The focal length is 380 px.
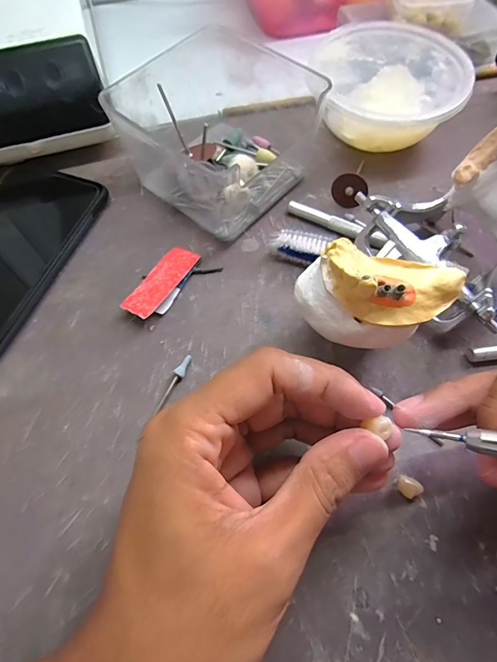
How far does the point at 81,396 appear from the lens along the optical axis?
202 millimetres

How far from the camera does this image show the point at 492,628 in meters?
0.156

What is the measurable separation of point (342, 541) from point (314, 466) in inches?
2.64

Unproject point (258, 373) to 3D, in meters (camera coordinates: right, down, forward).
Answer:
(0.003, 0.015, 0.128)

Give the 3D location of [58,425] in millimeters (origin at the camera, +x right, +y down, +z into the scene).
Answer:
(-97, 48, 194)

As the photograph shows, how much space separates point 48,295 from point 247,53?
0.191m

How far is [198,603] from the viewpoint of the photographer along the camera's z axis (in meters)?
0.107

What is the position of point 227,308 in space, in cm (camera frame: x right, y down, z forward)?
(-1.2, -1.3, 22.2)

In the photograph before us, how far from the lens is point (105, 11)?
34.5 cm

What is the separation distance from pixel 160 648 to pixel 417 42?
361mm

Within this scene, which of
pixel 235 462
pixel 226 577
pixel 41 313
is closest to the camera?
pixel 226 577

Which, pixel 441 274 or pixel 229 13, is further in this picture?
pixel 229 13

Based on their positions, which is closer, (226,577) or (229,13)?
(226,577)

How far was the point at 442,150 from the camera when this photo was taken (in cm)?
27.2

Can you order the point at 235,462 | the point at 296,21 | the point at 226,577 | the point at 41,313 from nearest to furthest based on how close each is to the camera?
the point at 226,577, the point at 235,462, the point at 41,313, the point at 296,21

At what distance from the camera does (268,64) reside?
9.06 inches

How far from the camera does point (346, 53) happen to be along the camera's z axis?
26.1cm

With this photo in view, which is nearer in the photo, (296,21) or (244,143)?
(244,143)

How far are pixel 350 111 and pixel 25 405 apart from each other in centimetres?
25.2

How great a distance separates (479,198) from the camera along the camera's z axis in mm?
215

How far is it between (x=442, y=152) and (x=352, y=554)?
0.872 feet

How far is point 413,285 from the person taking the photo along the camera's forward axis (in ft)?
0.506

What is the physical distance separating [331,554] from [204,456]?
9.1 centimetres
